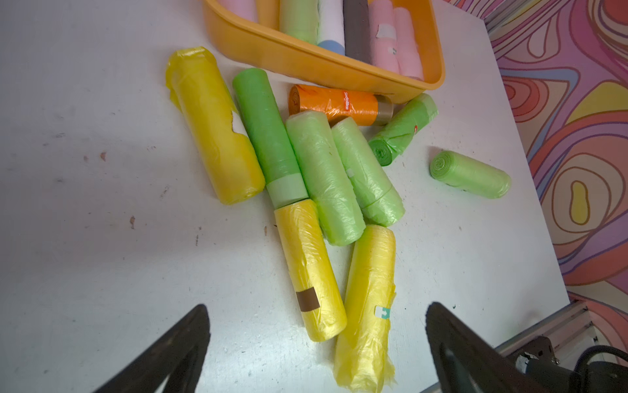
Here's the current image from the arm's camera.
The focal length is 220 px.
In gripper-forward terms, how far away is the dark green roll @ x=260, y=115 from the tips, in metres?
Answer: 0.184 metres.
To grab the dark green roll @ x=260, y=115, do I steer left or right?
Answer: Left.
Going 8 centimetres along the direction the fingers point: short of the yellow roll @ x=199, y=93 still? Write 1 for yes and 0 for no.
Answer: 1
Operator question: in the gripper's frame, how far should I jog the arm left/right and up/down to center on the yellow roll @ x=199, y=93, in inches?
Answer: Left by 4.3 inches, up by 2.9 inches.
